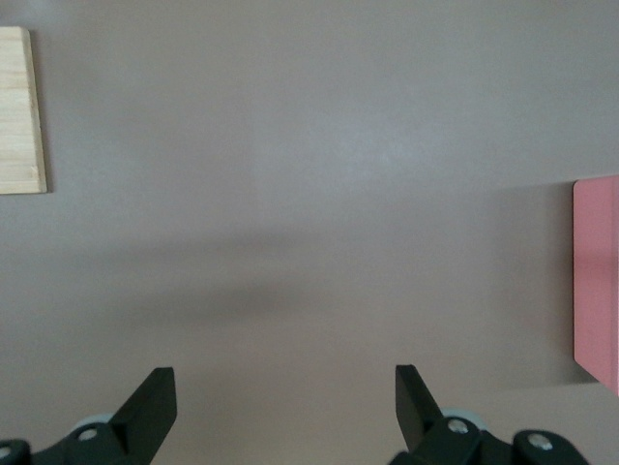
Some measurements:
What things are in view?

Pale wooden piece, pink object, black gripper fingers, grey surface.

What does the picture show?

A robot gripper's two black fingers are over a plain grey surface, with a pale wooden piece and a pink object at the edges.

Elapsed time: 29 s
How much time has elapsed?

29 seconds have elapsed.

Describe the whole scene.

A smooth grey surface fills most of the view, with soft shadows and a faint shine. A pale wooden piece is cut off at the upper left, and a pink object with straight sides is cut off at the right. Two black gripper fingers reach in from the bottom.

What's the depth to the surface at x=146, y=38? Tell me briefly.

In camera coordinates, the surface at x=146, y=38 has a depth of 55.3 centimetres.

